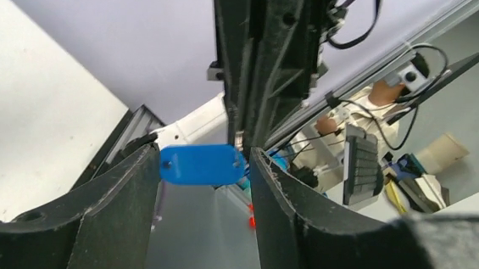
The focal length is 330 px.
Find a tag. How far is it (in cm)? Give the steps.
Location: (207, 165)
Edges: (202, 145), (202, 184)
Apparent span = 184 − 145 = 39 px
True span ≈ 2.0 cm
Distance from the camera = focal length × true span / apparent span = 330 × 2.0 / 39 = 16.9 cm
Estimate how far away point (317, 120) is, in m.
0.87
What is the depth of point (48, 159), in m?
0.57
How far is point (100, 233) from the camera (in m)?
0.08
